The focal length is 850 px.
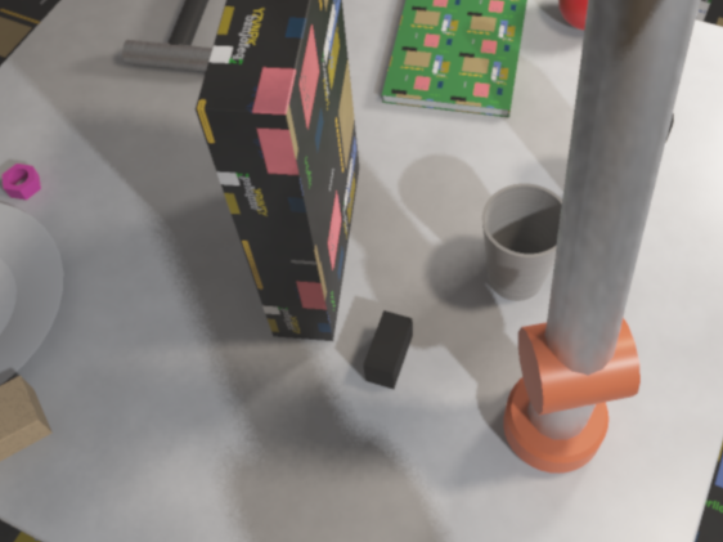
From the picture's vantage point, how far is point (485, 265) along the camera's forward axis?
2.625ft

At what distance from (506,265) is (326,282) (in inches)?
6.02

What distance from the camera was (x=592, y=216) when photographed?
0.459m

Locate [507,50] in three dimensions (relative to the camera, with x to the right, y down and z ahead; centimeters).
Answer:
(15.8, -23.9, 91.9)

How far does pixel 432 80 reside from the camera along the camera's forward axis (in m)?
0.904

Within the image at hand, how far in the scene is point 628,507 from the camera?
0.681 meters

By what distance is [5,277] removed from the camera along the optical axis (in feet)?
2.696

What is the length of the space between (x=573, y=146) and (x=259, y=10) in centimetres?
22.8

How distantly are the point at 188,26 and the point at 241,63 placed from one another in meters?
0.469

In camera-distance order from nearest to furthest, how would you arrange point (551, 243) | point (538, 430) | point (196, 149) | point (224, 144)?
point (224, 144)
point (538, 430)
point (551, 243)
point (196, 149)

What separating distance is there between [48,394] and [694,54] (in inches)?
29.20

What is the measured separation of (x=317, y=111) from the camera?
602 millimetres

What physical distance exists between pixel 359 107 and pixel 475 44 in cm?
14.7

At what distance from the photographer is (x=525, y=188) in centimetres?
72.9

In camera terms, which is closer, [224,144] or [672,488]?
[224,144]

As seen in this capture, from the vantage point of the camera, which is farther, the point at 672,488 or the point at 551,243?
the point at 551,243

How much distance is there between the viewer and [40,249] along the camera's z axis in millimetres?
825

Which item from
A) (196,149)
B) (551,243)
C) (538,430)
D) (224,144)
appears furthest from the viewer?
(196,149)

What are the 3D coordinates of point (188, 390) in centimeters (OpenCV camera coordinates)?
(-15.3, 10.6, 75.5)

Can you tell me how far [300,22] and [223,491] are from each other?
0.387 m

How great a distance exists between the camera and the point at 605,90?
1.298 ft

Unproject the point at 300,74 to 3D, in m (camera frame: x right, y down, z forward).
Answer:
(-0.038, -0.124, 0.534)
